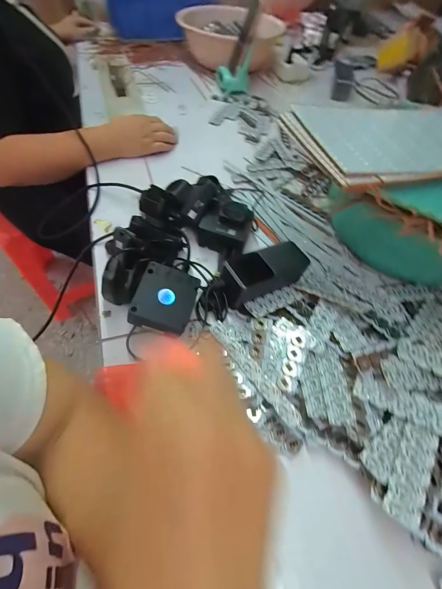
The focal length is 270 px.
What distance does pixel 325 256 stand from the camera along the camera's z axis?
17.26 inches

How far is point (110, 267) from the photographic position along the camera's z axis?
0.335 meters

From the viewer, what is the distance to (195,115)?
690 millimetres

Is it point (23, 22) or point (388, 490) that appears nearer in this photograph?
point (388, 490)

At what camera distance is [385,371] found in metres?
0.288

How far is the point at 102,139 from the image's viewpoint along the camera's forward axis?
0.531 metres

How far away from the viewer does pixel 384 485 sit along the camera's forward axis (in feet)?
0.840

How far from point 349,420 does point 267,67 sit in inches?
40.48

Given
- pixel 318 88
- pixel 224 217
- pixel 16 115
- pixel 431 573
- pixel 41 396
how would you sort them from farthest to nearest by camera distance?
pixel 318 88 → pixel 16 115 → pixel 224 217 → pixel 431 573 → pixel 41 396

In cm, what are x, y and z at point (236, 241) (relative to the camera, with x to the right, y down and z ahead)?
(2.5, -8.1, 40.6)

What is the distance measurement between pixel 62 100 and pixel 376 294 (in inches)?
28.04

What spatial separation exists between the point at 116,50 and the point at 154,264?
873 millimetres

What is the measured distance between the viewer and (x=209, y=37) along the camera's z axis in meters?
0.757

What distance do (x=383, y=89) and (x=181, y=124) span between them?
1.930 ft

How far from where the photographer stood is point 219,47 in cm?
80.5

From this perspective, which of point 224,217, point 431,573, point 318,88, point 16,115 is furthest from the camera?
point 318,88

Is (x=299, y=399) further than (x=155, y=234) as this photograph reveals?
No

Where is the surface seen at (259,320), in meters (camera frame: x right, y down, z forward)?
(0.051, 0.035, 0.352)

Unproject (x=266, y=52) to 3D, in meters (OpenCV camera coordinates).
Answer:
(0.133, -0.694, 0.740)

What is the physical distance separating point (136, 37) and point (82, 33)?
0.169 metres

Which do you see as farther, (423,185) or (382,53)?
(382,53)

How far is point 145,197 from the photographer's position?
346mm

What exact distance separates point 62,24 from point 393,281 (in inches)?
45.88
